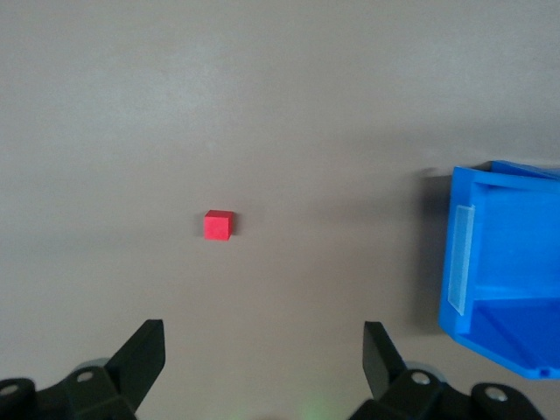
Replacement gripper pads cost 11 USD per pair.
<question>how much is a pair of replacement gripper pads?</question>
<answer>11 USD</answer>
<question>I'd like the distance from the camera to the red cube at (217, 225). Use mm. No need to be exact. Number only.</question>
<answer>478</answer>
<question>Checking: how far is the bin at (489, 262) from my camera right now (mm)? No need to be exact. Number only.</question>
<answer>514</answer>
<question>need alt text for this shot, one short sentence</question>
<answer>A red cube and a blue bin on a plain grey surface, seen from above a black gripper.</answer>
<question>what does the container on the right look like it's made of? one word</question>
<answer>Plastic</answer>
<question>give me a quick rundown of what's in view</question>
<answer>A small red cube sits on a plain greyish surface, with a blue open bin partly cut off at the right edge. Two black gripper fingers poke in from the bottom of the frame.</answer>
